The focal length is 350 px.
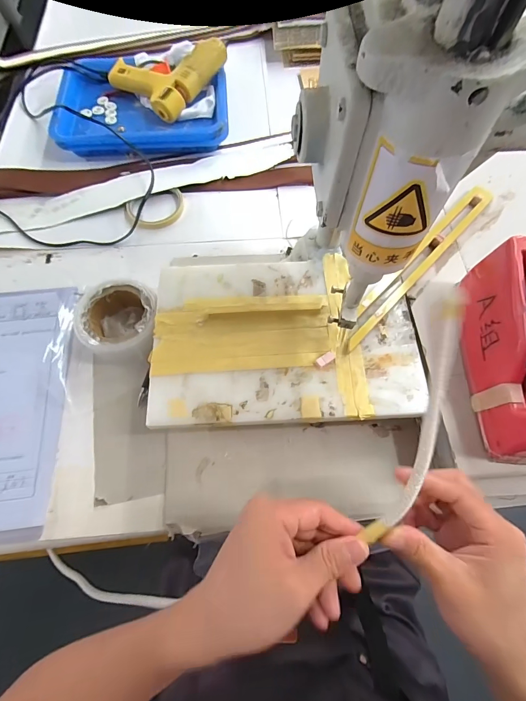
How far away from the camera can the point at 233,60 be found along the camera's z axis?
2.306ft

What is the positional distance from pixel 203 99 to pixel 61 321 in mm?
438

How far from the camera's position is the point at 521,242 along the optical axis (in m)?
0.331

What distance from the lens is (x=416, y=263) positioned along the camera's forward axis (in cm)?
42.9

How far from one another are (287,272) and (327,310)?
0.071 metres

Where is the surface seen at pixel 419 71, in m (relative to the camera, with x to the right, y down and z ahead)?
(0.066, -0.117, 0.146)

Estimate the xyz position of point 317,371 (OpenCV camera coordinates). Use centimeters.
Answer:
(5.9, 2.3, 38.0)

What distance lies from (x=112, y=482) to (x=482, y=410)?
40.1 centimetres

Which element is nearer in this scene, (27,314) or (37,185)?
(27,314)

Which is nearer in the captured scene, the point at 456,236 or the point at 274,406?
the point at 274,406

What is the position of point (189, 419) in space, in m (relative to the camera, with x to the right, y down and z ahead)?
(-0.077, 0.071, 0.360)

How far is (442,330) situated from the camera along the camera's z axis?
1.301 feet

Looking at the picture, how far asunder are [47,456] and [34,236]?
1.074 feet

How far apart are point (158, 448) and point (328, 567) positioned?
0.790 ft

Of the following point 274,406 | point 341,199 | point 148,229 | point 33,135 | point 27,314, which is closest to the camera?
point 341,199

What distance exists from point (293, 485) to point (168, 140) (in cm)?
55.9

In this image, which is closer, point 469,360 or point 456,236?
point 469,360

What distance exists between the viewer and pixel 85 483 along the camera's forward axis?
0.388 meters

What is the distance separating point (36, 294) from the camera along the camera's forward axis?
48.6cm

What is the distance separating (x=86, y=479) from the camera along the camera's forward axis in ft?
1.282

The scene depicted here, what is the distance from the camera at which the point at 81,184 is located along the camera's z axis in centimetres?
56.2

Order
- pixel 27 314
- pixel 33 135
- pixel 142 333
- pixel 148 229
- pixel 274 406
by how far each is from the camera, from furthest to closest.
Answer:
pixel 33 135 → pixel 148 229 → pixel 27 314 → pixel 142 333 → pixel 274 406

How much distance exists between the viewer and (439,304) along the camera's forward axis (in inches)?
16.13
